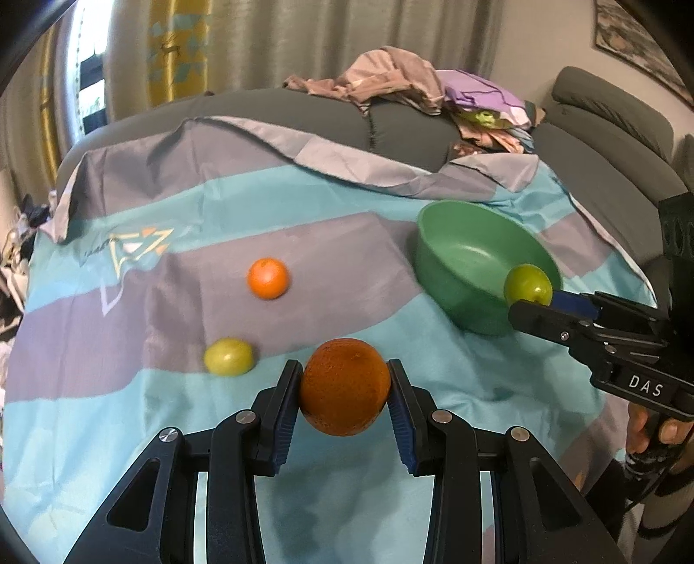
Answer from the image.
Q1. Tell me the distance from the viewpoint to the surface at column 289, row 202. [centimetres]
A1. approximately 43.6 cm

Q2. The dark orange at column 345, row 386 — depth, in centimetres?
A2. approximately 9.1 cm

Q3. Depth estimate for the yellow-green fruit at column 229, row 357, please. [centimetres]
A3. approximately 20.4 cm

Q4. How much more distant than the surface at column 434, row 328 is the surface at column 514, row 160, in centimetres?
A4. approximately 28.5 cm

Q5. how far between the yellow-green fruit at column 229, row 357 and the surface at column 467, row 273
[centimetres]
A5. approximately 31.8 cm

